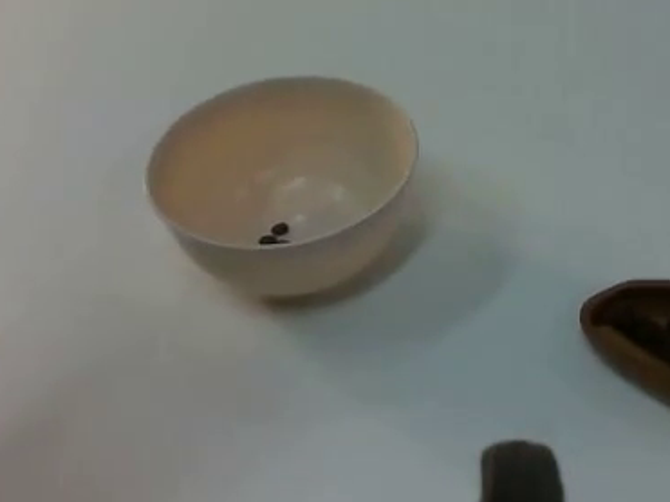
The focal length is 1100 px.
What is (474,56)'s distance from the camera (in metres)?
0.758

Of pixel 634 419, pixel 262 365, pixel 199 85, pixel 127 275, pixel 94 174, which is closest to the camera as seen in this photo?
pixel 634 419

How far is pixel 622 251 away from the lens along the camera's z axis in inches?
23.63

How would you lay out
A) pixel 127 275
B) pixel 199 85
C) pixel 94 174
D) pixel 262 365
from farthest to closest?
pixel 199 85, pixel 94 174, pixel 127 275, pixel 262 365

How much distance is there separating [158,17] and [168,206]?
0.294m

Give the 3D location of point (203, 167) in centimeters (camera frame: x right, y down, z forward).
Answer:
(-7.5, -4.8, 63.1)

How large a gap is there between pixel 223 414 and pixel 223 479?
0.038 m

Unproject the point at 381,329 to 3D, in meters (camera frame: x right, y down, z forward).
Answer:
(0.025, 0.041, 0.578)

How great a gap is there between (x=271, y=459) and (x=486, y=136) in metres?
0.268

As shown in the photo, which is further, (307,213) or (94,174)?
(94,174)

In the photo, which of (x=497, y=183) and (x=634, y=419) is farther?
(x=497, y=183)

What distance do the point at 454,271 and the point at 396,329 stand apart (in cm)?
5.3

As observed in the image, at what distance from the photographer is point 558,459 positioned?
505 millimetres

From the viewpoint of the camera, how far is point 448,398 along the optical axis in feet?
1.769

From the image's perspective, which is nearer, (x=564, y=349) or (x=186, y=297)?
(x=564, y=349)

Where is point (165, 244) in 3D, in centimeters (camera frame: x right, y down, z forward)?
(-9.8, -0.4, 64.8)

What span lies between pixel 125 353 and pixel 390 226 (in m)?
0.154

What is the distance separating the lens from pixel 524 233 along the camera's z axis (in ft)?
2.031

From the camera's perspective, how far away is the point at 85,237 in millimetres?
661

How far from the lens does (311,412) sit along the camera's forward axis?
544mm

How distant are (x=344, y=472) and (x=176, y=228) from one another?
14.7 centimetres

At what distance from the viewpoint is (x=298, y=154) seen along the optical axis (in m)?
0.658

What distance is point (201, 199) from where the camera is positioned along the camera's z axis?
627mm
